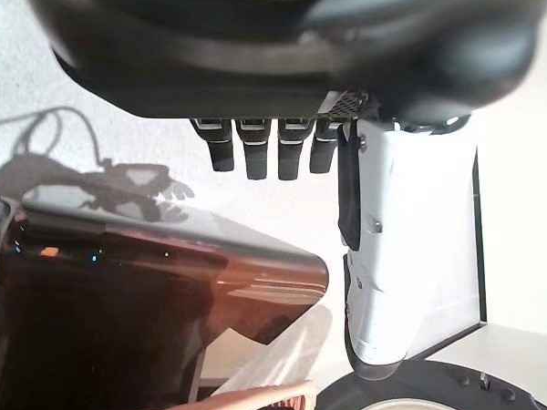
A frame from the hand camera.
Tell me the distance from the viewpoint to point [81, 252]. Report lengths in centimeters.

Somewhere near 19.5 cm.

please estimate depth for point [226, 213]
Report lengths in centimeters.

65.8 cm or so.

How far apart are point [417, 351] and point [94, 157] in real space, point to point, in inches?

Roughly 49.5 in in a straight line.

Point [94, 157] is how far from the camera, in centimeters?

That's 50.2 cm.

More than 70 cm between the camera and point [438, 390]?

no

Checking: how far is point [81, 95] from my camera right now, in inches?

19.3 in or so.

